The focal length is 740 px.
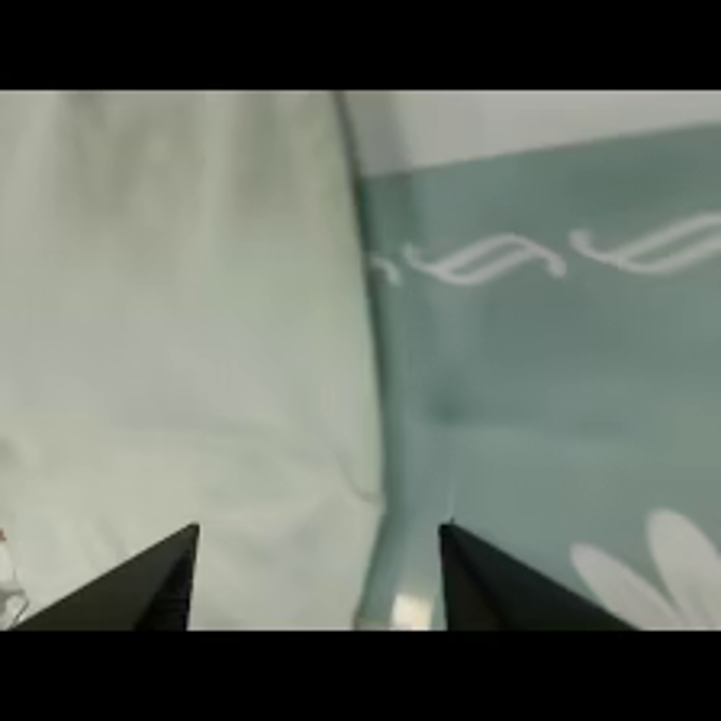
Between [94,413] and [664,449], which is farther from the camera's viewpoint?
[94,413]

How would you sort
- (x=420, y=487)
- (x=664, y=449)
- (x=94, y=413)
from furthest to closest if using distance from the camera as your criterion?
(x=94, y=413), (x=420, y=487), (x=664, y=449)

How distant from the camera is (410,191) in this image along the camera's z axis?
0.515ft

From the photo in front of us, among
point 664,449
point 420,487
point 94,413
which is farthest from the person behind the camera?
point 94,413

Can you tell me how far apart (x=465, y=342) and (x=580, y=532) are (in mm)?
55

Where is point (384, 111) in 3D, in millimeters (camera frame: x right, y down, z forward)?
(15, -59, 151)

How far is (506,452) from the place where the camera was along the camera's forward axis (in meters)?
0.18

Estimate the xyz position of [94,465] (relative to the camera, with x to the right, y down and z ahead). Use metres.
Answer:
(-0.084, 0.025, 0.284)

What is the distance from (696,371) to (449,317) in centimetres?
5.2

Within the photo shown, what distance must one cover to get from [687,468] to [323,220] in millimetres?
96

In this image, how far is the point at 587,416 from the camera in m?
0.16

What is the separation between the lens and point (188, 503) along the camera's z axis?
263 millimetres

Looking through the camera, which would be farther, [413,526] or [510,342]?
[413,526]

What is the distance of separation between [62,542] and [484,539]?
21.1 centimetres

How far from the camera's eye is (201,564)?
11.00 inches

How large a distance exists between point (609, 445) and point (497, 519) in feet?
0.13

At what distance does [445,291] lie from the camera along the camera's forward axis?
16.5 centimetres

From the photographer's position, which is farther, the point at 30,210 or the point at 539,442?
the point at 30,210

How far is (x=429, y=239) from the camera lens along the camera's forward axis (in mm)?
161

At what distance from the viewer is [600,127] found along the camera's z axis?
132 mm

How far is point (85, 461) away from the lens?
0.941 feet

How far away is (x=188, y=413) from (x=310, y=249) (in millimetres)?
81

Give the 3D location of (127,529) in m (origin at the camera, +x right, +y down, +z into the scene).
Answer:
(-0.075, 0.051, 0.296)
